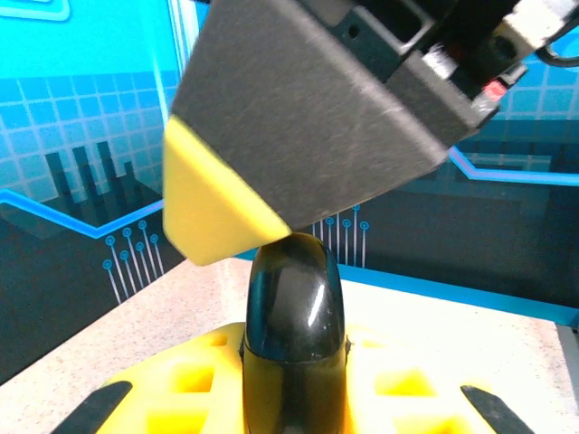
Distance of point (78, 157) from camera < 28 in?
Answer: Yep
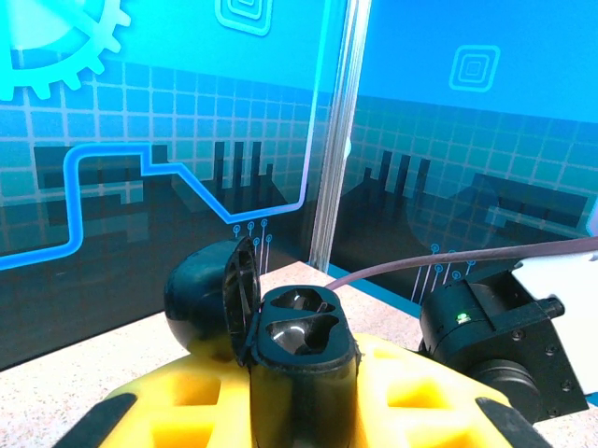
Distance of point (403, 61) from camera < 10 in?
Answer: Nope
